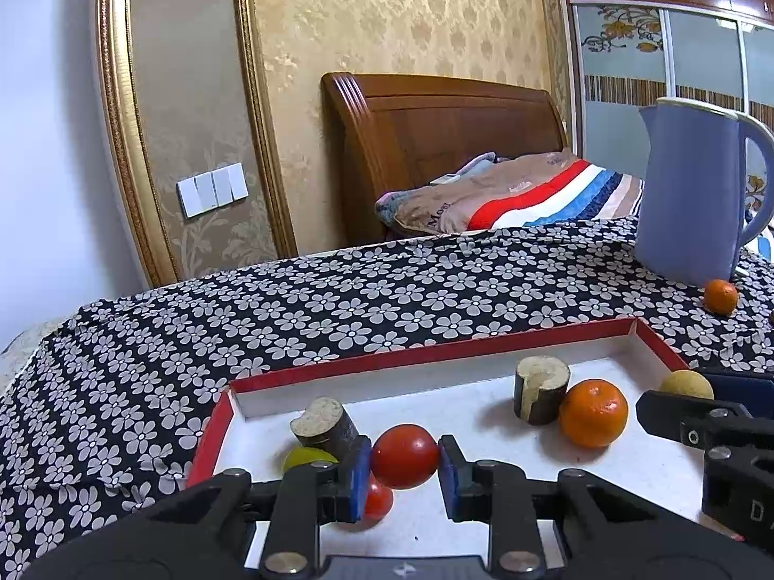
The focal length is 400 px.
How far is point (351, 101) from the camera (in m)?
0.993
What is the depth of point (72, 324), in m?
0.453
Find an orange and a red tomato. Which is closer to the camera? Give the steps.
Orange: at (593, 412), depth ≈ 21.2 cm
Red tomato: at (406, 450), depth ≈ 14.2 cm
Compare the depths: 14.2 < 21.2
Closer: red tomato
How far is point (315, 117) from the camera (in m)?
1.002
